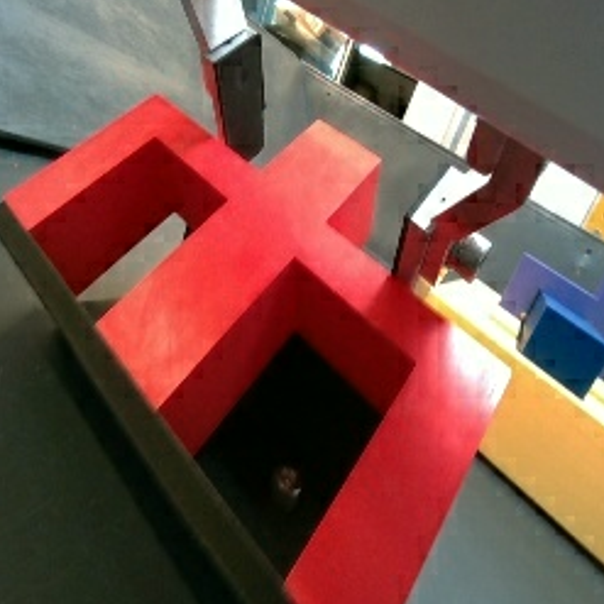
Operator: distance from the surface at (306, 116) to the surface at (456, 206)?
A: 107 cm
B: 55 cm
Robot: B
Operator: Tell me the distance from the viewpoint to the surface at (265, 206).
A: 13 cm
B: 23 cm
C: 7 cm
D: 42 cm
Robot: A
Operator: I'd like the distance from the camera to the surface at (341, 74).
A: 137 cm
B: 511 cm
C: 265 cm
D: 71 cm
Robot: C
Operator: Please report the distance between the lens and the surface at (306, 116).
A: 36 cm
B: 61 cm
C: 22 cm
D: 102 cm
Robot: B
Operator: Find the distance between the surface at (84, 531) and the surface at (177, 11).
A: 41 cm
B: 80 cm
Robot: A
